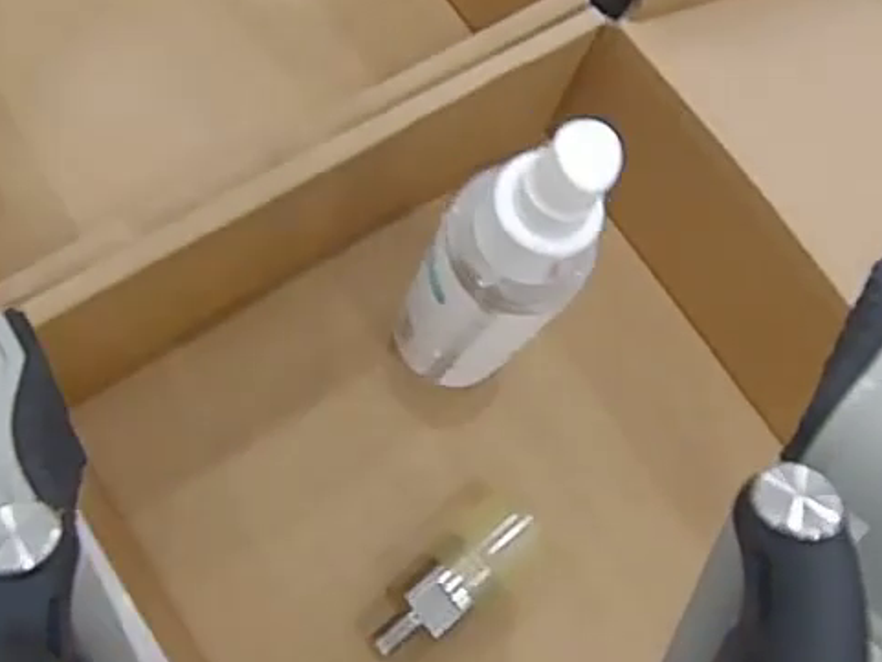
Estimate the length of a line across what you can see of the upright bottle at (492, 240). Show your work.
Physical span ≈ 4.1 cm
Opposite edges: (442, 215), (584, 286)
Apparent span = √((584 − 442)² + (286 − 215)²) = 159 px
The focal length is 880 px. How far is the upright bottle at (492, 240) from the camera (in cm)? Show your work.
Depth = focal length × physical span ÷ apparent span = 880 × 4.1 ÷ 159 = 22.7 cm
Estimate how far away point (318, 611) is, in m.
0.273
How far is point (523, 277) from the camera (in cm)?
21.0
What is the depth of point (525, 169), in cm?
19.9
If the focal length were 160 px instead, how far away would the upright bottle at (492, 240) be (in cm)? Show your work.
Depth = focal length × physical span ÷ apparent span = 160 × 4.1 ÷ 159 = 4.1 cm
